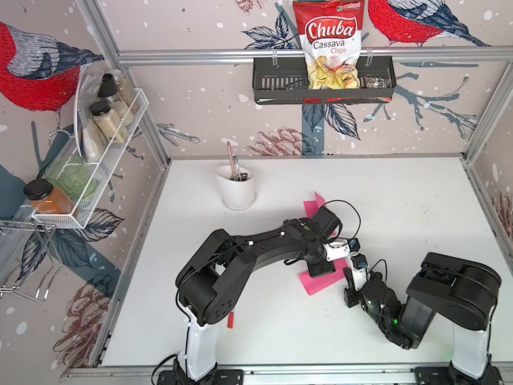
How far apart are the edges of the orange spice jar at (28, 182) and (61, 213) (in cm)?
8.2
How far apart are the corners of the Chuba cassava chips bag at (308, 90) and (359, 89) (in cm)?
14.4
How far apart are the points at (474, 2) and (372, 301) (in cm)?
82.5
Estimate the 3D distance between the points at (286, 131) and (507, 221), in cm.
82.4
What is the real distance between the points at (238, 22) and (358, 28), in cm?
33.9
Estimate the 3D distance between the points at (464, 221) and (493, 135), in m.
0.347
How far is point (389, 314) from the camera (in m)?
0.717
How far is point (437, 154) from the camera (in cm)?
126.7
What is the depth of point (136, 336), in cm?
82.2
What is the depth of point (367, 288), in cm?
73.8
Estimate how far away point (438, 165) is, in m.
1.208
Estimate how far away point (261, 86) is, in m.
0.948
